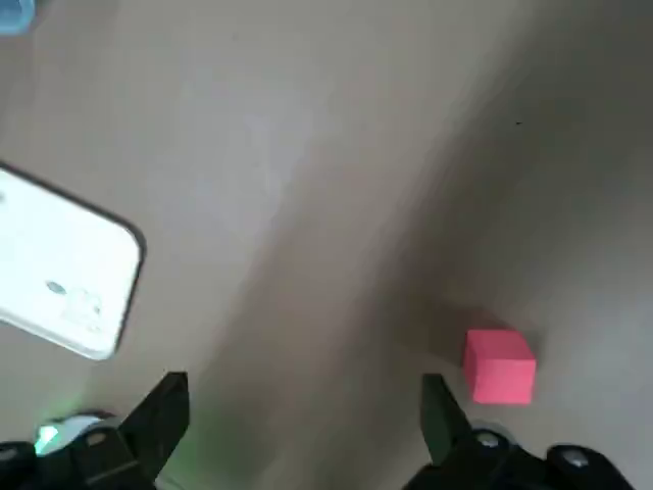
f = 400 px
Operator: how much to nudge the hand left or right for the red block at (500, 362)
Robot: 189 mm right
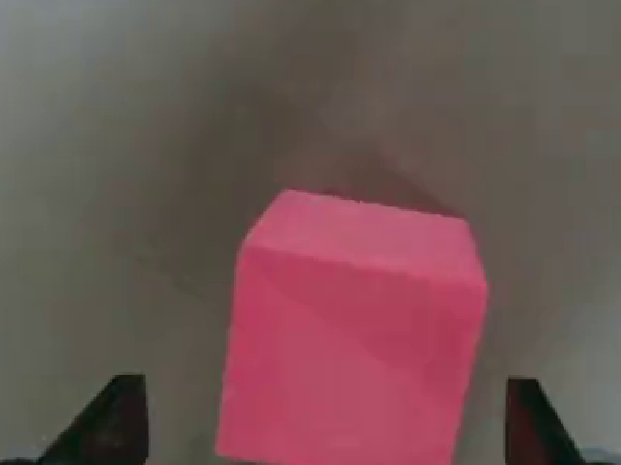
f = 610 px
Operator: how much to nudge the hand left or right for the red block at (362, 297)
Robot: 8 mm right
